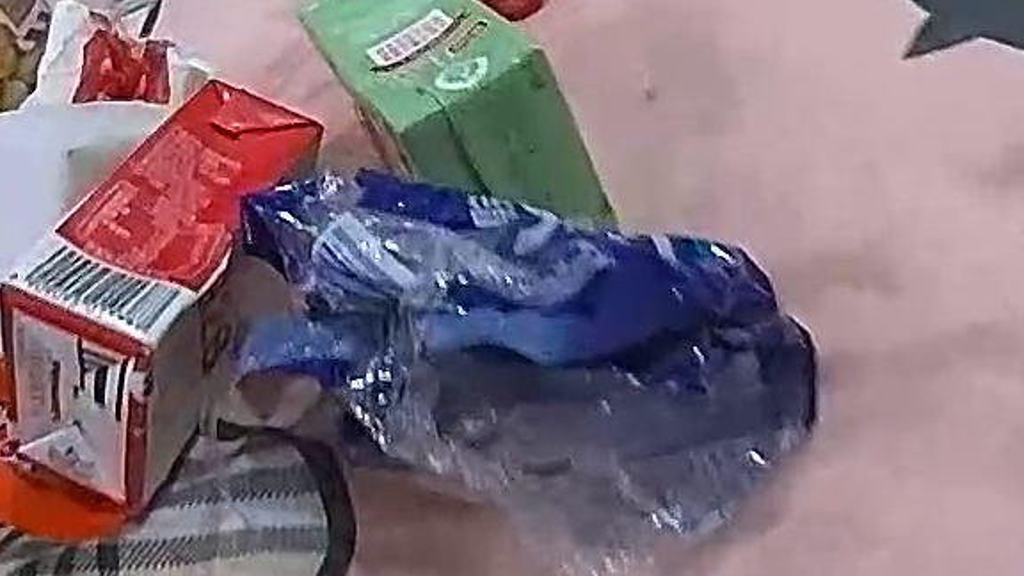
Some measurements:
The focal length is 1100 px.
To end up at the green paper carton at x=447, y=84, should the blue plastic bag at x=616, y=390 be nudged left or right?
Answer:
Left.
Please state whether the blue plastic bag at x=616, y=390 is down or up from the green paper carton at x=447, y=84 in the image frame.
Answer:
Down.
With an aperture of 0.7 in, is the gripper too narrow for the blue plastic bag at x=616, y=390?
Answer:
Yep.
